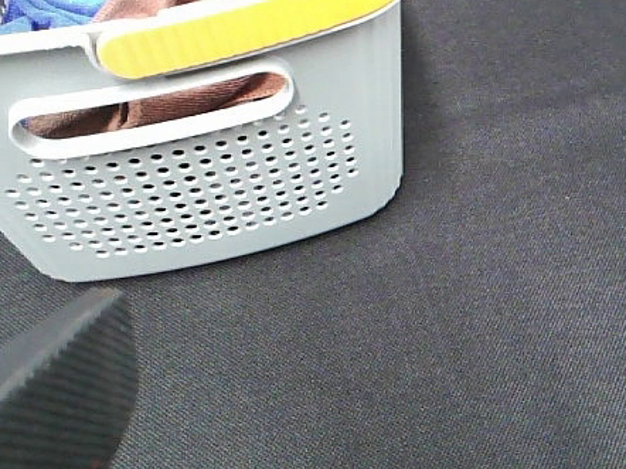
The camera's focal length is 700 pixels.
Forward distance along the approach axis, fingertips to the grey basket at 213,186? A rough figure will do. I'd say 9 inches.
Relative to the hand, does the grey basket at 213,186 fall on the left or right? left
